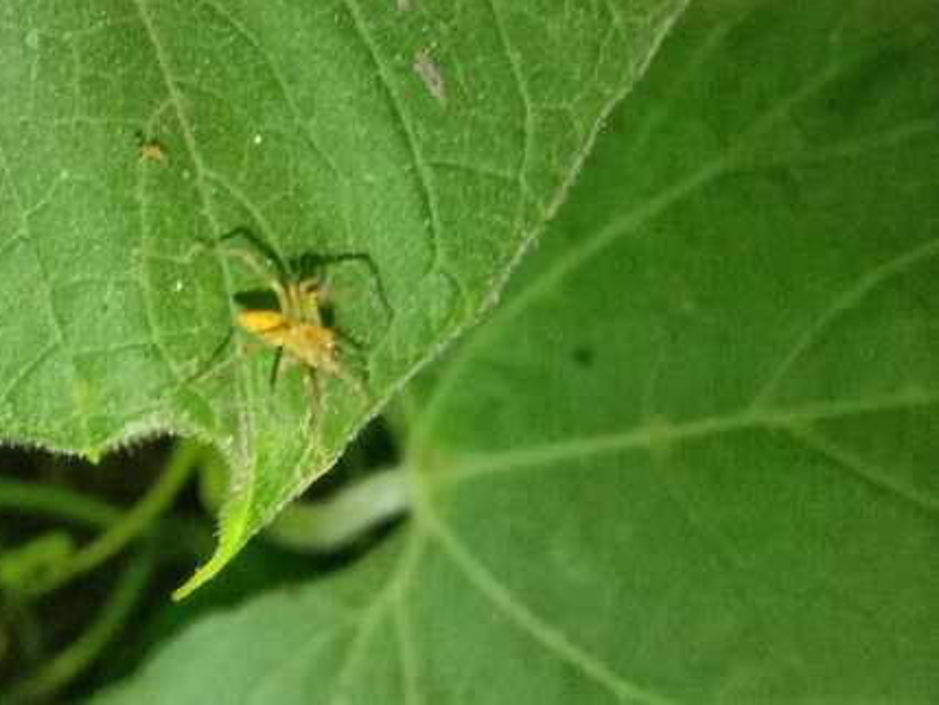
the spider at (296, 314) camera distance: 0.213 meters
